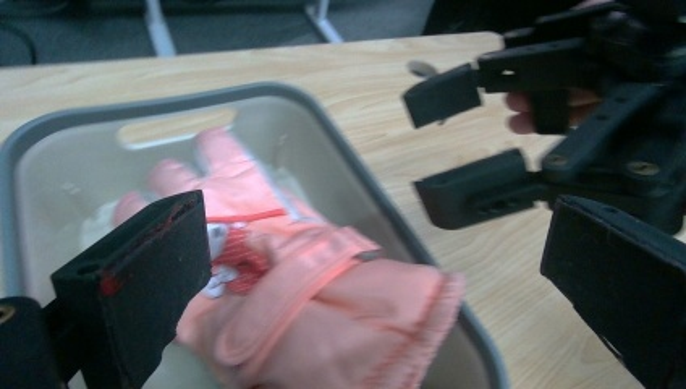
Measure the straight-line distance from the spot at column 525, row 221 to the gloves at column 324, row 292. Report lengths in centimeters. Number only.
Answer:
29.9
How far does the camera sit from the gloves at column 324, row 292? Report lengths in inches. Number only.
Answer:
5.8
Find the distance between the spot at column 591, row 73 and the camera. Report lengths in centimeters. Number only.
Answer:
15.8
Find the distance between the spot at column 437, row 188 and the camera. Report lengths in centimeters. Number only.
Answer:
12.9
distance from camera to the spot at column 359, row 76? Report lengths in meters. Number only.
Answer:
0.469
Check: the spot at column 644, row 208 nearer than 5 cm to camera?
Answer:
Nope.
